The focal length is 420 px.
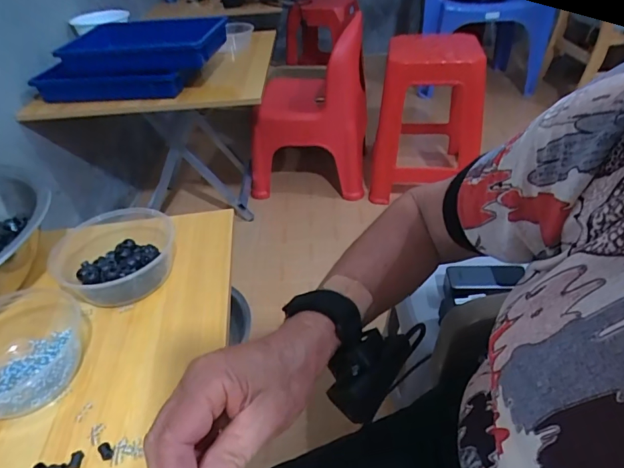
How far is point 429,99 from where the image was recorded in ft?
6.718

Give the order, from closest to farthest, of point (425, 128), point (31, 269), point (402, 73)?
point (31, 269) < point (402, 73) < point (425, 128)

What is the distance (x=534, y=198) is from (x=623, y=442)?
0.142 meters

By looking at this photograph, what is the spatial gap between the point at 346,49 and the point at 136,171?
0.809 meters

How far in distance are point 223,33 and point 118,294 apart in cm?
80.6

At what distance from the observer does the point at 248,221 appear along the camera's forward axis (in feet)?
4.663

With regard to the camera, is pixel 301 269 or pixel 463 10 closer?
pixel 301 269

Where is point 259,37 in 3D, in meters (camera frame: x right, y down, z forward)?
(-0.159, -0.599, 1.286)

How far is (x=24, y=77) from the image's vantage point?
1005 mm

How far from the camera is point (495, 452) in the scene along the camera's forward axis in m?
0.290

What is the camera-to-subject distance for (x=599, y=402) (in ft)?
0.704

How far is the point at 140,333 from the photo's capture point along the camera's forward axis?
1.551 ft

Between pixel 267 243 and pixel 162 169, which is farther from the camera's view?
pixel 162 169

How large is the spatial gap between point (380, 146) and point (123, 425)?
115.6cm

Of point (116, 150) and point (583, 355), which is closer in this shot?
point (583, 355)

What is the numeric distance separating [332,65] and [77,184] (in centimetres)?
82.7

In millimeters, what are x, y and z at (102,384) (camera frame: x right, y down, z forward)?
(-210, 152, 425)

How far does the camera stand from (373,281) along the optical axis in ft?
1.107

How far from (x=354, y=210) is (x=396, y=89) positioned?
42.1 cm

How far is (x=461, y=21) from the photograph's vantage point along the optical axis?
71.28 inches

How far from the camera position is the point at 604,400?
21.3 centimetres

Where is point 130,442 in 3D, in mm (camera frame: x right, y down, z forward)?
(-161, 185, 374)

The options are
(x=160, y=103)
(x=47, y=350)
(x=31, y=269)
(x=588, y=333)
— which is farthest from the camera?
(x=160, y=103)
